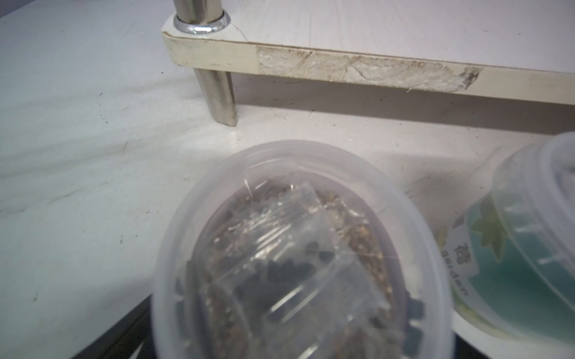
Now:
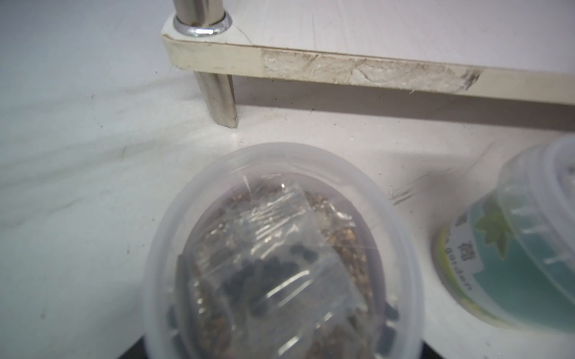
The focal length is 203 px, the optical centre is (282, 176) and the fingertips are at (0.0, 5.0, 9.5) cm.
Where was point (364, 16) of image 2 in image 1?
[363, 16]
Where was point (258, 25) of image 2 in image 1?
[255, 23]
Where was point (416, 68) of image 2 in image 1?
[412, 66]
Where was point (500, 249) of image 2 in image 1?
[496, 251]
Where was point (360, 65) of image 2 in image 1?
[354, 63]
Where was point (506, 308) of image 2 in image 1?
[504, 315]
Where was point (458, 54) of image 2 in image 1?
[456, 53]
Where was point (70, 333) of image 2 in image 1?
[59, 317]
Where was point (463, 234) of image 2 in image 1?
[460, 236]
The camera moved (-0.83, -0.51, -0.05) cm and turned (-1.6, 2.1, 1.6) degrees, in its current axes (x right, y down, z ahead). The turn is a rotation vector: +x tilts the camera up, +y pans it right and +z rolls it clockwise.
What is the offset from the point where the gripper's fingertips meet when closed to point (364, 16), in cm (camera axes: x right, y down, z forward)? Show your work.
Same point in image 1: (363, 16)
Lens distortion: small
With the camera's turn undone = (363, 16) rotated by (1.6, -2.1, -1.6) degrees = (352, 7)
Shift in x = 352 − 364 = -12 px
Pixels from centre = 352 − 282 = 70 px
Depth = (focal length × move right − pixels from centre × move ahead) / shift = (203 × (-0.83) − 70 × (-0.05)) / (-12) = (-168.49 − (-3.5)) / (-12) = -164.99 / (-12) = 13.7 cm
Right of the camera ≈ 5.6 cm
Down from the camera ≈ -10.2 cm
Offset = (right, down, depth) − fingertips = (5.6, -10.2, 13.7) − (0.0, 5.0, 9.5) = (5.6, -15.2, 4.2) cm
Between the fingers? no
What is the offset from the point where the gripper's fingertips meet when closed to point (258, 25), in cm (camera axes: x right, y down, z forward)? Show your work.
Same point in image 1: (255, 23)
Lens distortion: small
With the camera's turn undone = (255, 23) rotated by (1.6, -2.1, -1.6) degrees = (242, 14)
Shift in x = 242 − 258 = -16 px
Pixels from centre = 242 − 282 = -40 px
Depth = (focal length × move right − pixels from centre × move ahead) / shift = (203 × (-0.83) − (-40) × (-0.05)) / (-16) = (-168.49 − 2) / (-16) = -170.49 / (-16) = 10.7 cm
Right of the camera ≈ -1.3 cm
Down from the camera ≈ -7.6 cm
Offset = (right, down, depth) − fingertips = (-1.3, -7.6, 10.7) − (0.0, 5.0, 9.5) = (-1.3, -12.6, 1.2) cm
Between the fingers? no
